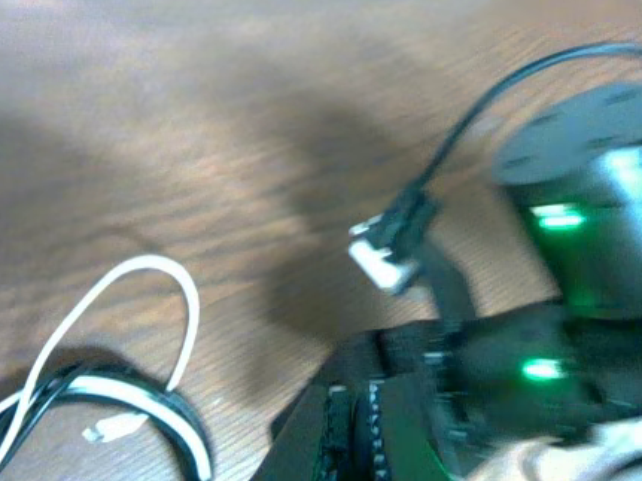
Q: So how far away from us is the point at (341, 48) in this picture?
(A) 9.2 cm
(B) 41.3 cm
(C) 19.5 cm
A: (B) 41.3 cm
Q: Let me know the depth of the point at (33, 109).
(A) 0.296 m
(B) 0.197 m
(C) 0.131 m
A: (A) 0.296 m
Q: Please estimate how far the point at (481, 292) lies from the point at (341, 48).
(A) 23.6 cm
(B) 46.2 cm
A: (A) 23.6 cm
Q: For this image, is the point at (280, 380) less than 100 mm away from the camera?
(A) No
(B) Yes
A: (A) No
